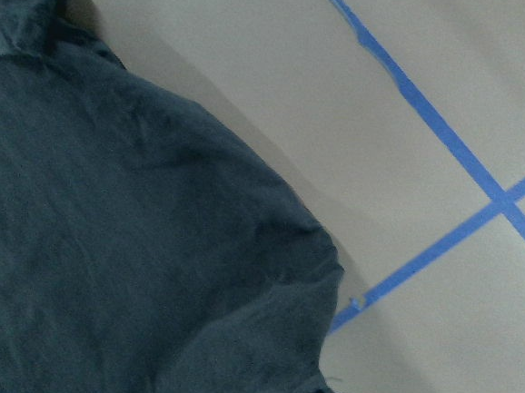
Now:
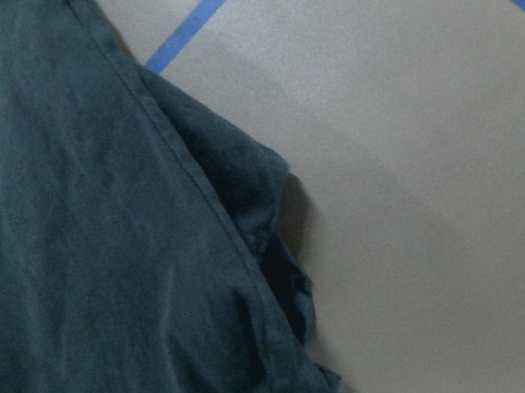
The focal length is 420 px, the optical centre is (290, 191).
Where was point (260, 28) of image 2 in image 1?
out of view
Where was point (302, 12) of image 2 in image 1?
out of view
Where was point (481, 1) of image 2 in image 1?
out of view
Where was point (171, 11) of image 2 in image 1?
out of view
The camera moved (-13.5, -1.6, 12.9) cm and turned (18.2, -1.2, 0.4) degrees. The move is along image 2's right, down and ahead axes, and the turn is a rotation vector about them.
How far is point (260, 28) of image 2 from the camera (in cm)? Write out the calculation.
Match in image 1: out of view, so can't triangulate
Depth by eye ≈ 20.8 cm
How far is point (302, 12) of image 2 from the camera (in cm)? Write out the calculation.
Match in image 1: out of view, so can't triangulate
Depth by eye ≈ 20.5 cm
